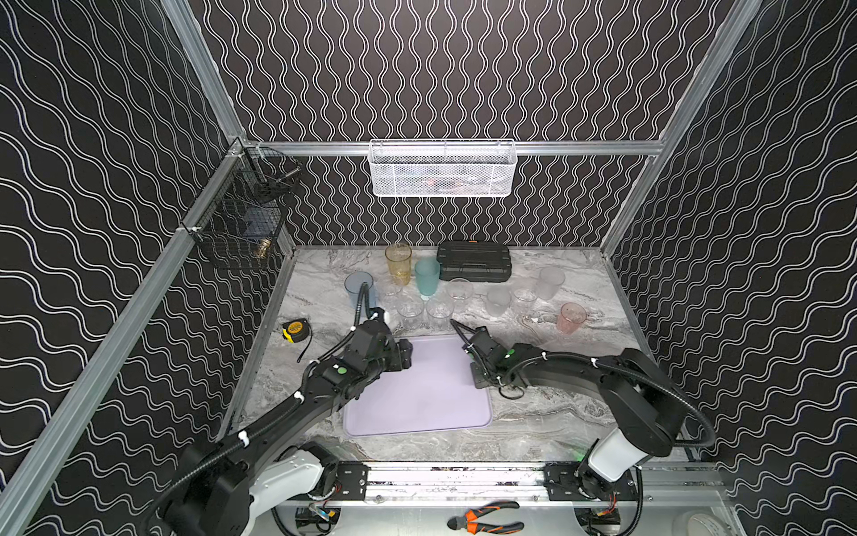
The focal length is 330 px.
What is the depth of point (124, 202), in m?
0.59
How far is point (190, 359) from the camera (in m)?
0.76
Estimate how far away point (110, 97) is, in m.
0.56
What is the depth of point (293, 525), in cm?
70.0
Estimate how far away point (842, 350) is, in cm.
52.3
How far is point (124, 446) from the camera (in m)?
0.59
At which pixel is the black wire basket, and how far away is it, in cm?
(238, 218), 95.2 cm
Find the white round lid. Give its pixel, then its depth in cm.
(695, 523), 71.4 cm
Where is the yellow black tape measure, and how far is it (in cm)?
(294, 330), 97.8 cm
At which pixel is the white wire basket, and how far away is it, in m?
(431, 168), 0.615 m
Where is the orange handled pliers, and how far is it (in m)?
(468, 521), 0.701 m
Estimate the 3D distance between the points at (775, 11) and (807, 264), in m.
0.51
